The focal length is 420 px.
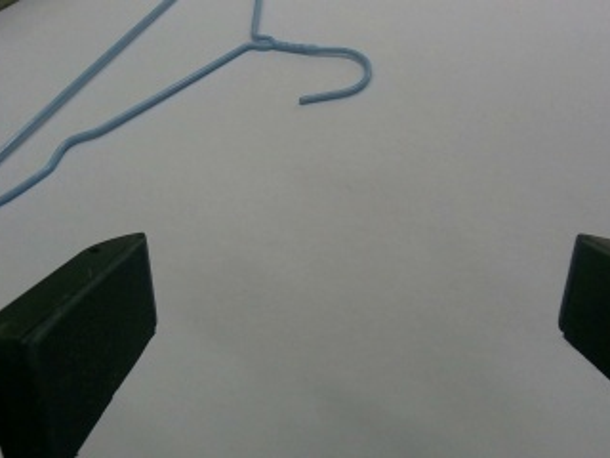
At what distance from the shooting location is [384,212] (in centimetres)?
21.7

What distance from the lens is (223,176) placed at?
24.2cm

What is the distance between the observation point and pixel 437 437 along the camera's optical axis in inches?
6.16

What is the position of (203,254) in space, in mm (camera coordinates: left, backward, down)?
(52, -213, 13)

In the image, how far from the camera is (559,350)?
16.9 centimetres

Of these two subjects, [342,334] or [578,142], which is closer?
[342,334]

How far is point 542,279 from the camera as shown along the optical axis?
187 millimetres

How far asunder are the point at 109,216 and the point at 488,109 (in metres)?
0.23

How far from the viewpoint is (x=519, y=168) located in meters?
0.22

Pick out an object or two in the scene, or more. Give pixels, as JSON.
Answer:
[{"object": "hanger", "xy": [149, 100]}]

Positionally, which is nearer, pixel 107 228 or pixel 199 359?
pixel 199 359

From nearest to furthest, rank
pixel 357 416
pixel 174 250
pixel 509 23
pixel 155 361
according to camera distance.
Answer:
1. pixel 357 416
2. pixel 155 361
3. pixel 174 250
4. pixel 509 23

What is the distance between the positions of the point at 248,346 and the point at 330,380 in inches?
1.54

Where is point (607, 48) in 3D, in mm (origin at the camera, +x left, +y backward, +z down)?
(-204, -272, -121)

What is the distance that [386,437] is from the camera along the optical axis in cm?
15.9

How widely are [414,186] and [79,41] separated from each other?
29.8 cm

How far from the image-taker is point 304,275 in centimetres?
20.1

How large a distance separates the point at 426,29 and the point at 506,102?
0.302 ft
